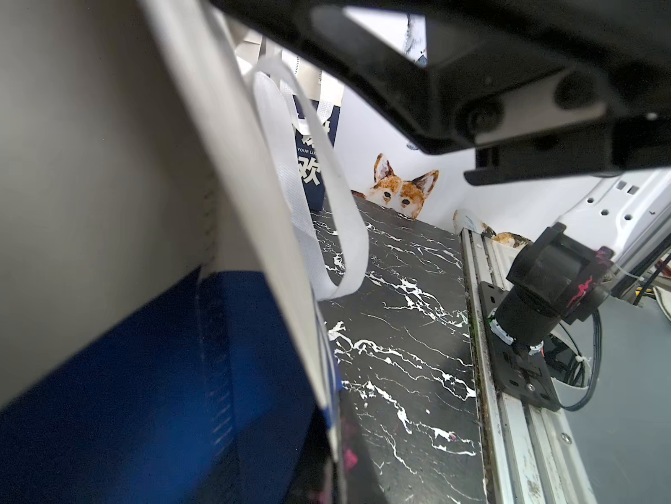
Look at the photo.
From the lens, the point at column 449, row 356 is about 35.6 centimetres away.
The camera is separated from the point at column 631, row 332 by 49.9 centimetres.
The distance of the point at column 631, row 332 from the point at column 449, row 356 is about 40.8 centimetres.
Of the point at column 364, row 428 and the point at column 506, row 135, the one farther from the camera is the point at column 364, row 428.
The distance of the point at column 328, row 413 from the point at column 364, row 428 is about 22.6 centimetres.
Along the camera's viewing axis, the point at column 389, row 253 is 50.3 centimetres out.
